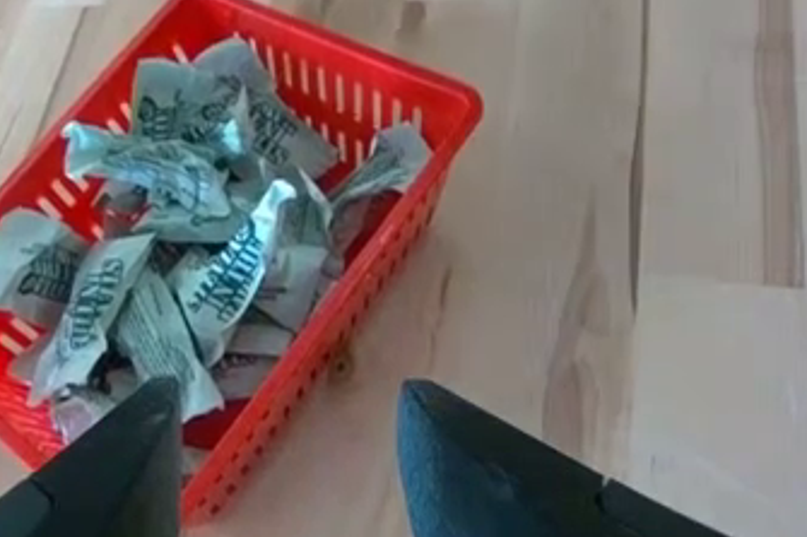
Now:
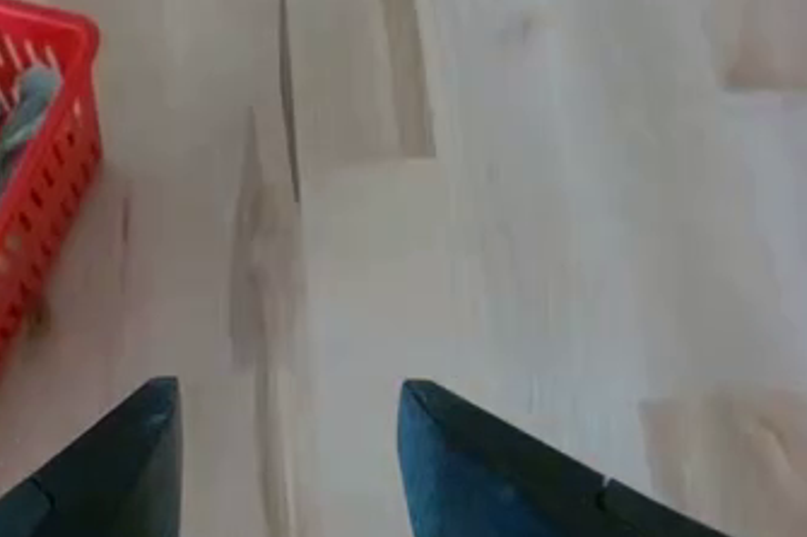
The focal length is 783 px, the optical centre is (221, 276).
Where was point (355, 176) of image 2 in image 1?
[703, 294]
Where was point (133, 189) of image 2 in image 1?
[455, 259]
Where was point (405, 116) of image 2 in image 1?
[772, 242]
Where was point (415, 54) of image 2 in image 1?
[791, 178]
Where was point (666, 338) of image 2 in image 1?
out of view
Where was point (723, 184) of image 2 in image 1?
out of view
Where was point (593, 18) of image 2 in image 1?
out of view
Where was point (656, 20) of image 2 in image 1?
out of view
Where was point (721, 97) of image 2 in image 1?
out of view
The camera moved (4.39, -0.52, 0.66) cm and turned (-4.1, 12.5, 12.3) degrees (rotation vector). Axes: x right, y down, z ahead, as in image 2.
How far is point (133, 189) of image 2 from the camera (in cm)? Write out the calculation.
Match in image 1: (455, 259)
Lens distortion: small
Corrected for the turn = (455, 259) rotated by (4.1, -12.5, -12.3) degrees = (265, 175)
Parallax in x = 265 - 133 = 132 px
Pixels from centre = 265 - 221 = 44 px
Depth = (focal length * move right - pixels from centre * move ahead) / parallax = (783 * 4.39 - 44 * 0.66) / 132 = (3437.37 - 29.04) / 132 = 3408.33 / 132 = 25.8 cm
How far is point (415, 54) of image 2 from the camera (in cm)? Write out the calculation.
Match in image 1: (791, 178)
Lens distortion: too large to triangulate
Depth ~ 25.5 cm
